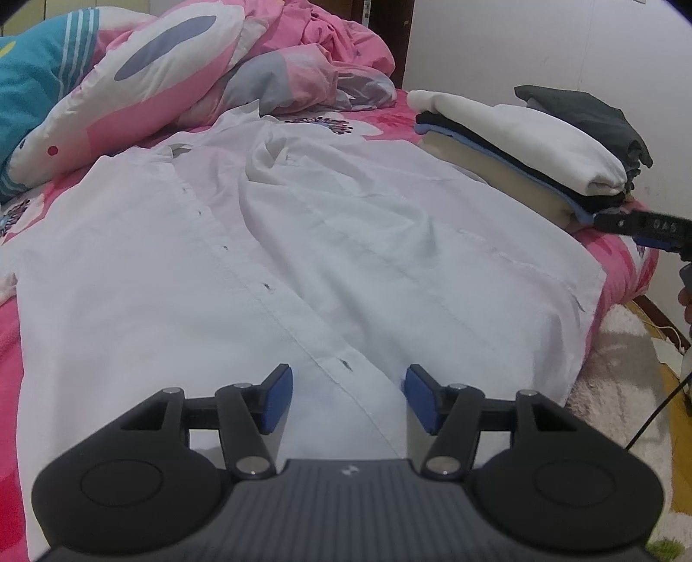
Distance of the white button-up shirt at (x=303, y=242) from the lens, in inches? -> Approximately 9.3 inches.
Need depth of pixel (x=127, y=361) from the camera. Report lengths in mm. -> It's 157 millimetres away.
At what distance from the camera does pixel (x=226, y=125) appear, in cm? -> Somewhere near 48.4 centimetres.
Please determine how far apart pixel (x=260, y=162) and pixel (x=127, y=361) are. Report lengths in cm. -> 24.1 centimetres
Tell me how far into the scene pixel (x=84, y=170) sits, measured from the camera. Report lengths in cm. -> Pixel (x=84, y=170) sits about 39.3 centimetres away.
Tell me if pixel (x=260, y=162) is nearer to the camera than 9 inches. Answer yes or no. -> no
